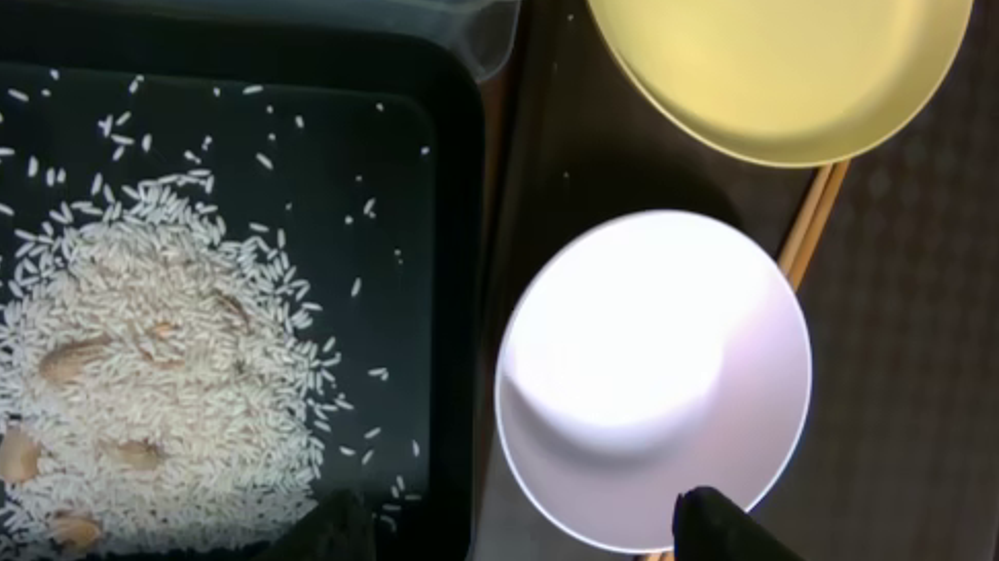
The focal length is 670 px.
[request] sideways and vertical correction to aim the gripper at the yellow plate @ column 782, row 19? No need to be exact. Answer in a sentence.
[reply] The end effector points straight at the yellow plate after shifting 4 inches to the right and 2 inches up.
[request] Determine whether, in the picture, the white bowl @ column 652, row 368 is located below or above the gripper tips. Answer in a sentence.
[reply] In the picture, the white bowl @ column 652, row 368 is above the gripper tips.
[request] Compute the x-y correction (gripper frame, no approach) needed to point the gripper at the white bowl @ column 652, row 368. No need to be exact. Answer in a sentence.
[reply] The sideways and vertical offset from the gripper's axis to the white bowl @ column 652, row 368 is 2 inches to the right and 3 inches down.
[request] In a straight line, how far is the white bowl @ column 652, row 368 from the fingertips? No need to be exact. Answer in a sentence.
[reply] Measured from the fingertips, the white bowl is 8 inches away.
